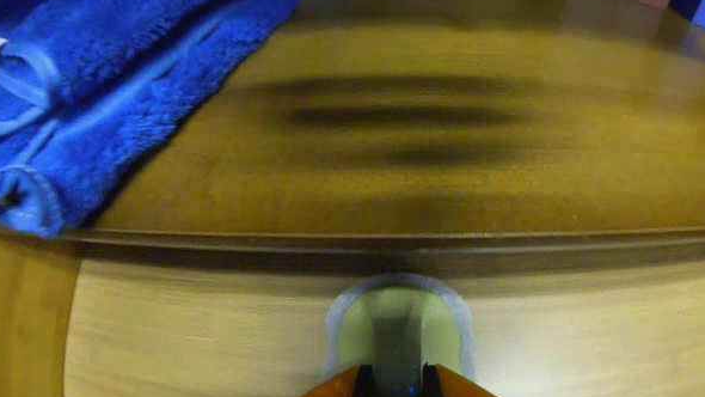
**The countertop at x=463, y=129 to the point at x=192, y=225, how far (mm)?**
Looks like 86 millimetres.

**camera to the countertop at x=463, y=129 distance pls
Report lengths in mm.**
Around 113 millimetres.

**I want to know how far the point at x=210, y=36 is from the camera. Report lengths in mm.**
137 millimetres from the camera.

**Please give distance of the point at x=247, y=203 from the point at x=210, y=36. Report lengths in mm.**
It's about 85 millimetres.

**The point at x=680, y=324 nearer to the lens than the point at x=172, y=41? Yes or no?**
No.

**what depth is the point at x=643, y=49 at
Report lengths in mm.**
Its depth is about 133 millimetres.

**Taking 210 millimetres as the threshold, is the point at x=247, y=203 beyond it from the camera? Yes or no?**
No.

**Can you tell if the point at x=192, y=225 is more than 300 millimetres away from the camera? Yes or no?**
No.

